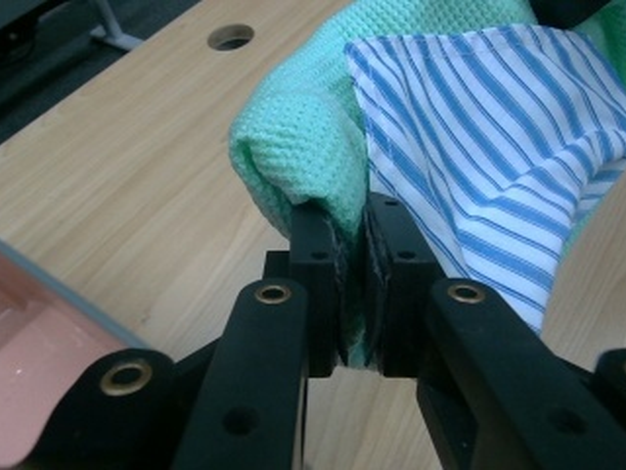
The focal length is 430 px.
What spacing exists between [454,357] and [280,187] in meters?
0.06

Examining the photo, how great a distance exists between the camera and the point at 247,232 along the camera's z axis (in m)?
0.30

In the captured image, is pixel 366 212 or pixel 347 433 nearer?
pixel 366 212

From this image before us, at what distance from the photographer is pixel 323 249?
85mm

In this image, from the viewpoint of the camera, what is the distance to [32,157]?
0.37m

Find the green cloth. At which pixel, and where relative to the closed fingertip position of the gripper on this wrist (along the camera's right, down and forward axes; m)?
(312,128), offset (-0.011, -0.027, -0.012)

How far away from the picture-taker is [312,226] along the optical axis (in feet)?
0.31

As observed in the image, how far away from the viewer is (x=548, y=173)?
0.14m

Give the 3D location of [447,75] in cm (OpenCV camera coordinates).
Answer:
(4.3, -5.2, 13.7)

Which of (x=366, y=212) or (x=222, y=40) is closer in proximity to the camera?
(x=366, y=212)

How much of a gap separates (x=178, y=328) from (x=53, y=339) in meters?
0.08

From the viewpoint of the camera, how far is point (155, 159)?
1.147ft

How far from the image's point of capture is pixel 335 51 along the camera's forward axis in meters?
0.13

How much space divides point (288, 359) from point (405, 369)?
36mm

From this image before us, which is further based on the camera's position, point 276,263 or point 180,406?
point 276,263

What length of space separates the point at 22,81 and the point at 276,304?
2.01 m

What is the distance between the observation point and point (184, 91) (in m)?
0.40

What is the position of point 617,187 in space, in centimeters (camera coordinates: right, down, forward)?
(20.6, -3.2, 28.4)
